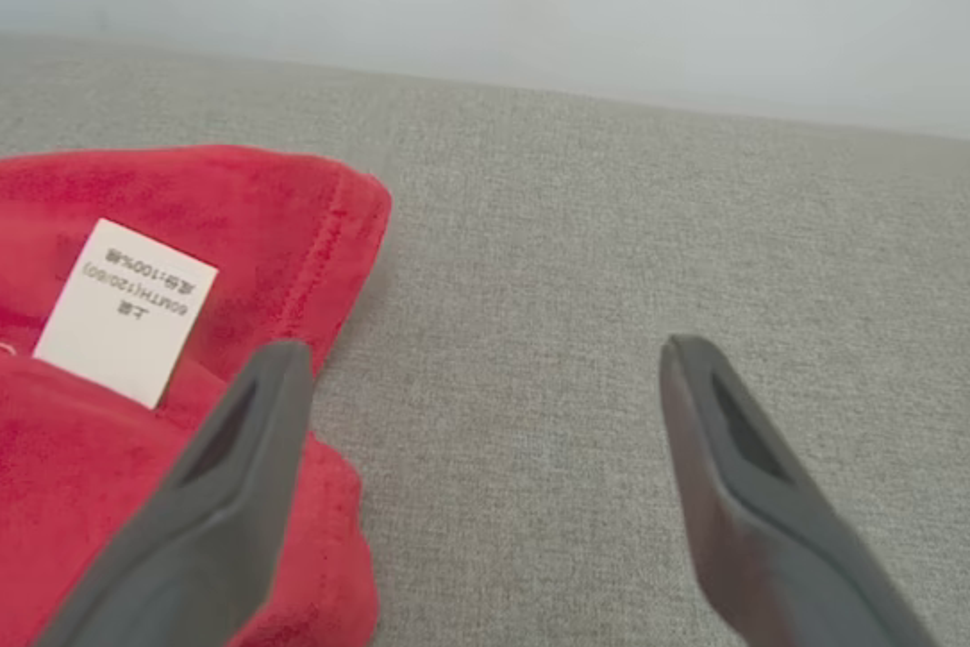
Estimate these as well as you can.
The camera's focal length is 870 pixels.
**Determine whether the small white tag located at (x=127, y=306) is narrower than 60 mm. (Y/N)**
Y.

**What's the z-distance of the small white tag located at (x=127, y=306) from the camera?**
Roughly 18.2 cm.

